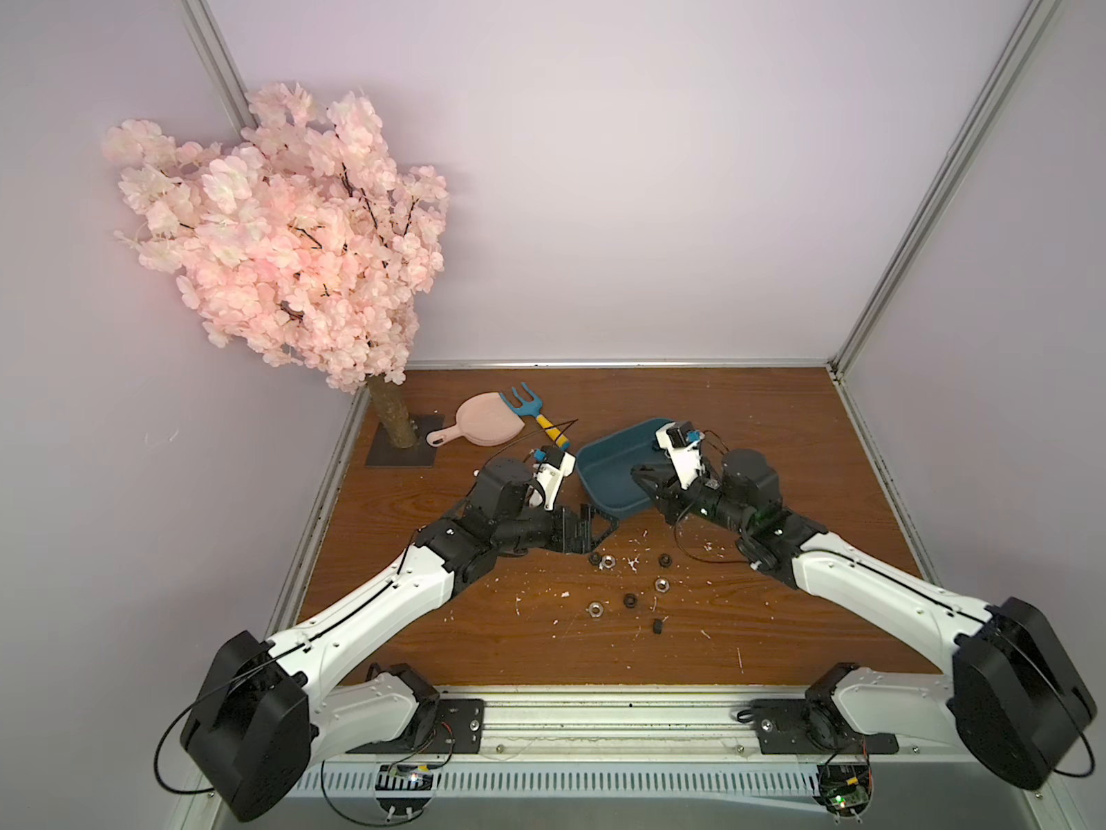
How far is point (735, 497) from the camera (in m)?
0.641
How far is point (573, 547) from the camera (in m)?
0.686
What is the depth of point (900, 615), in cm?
48.5
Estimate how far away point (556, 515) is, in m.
0.693
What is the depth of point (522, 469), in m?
0.646
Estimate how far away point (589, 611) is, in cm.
85.1
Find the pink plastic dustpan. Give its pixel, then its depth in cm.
(483, 419), 113.5 cm
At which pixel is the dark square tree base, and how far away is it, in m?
(422, 453), 1.073 m
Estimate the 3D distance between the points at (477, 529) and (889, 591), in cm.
45.4
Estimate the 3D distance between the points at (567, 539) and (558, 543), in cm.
1.5
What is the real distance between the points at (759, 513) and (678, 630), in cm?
32.4
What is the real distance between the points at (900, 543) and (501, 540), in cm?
77.3
